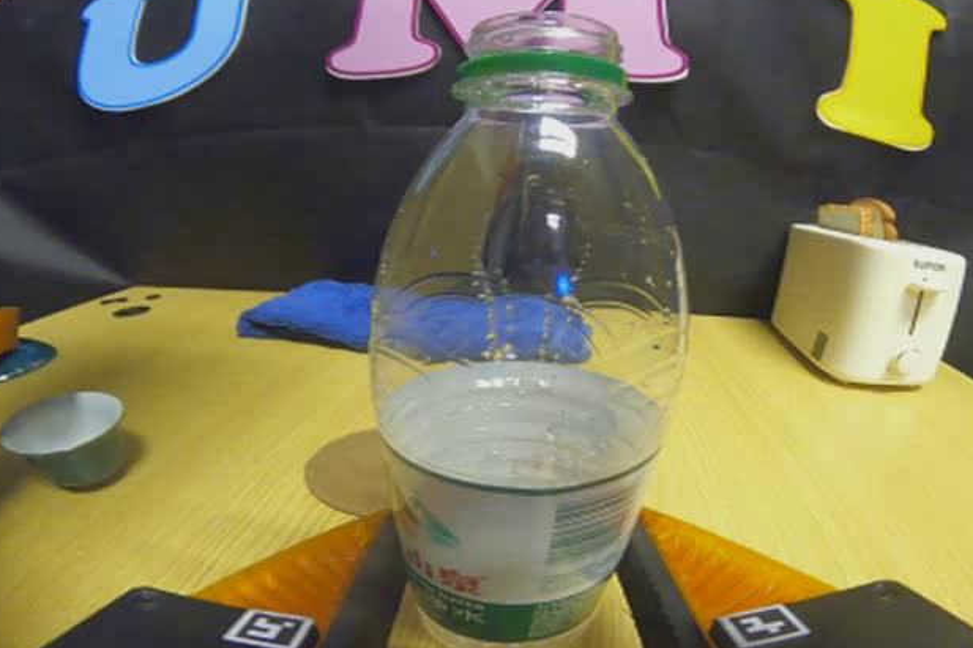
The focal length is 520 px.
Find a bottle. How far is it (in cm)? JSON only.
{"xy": [530, 287], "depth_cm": 8.6}
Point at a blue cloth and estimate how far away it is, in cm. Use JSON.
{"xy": [447, 324], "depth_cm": 9.0}
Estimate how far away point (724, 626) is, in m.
0.08
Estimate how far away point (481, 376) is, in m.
0.09
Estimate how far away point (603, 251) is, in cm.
8.6
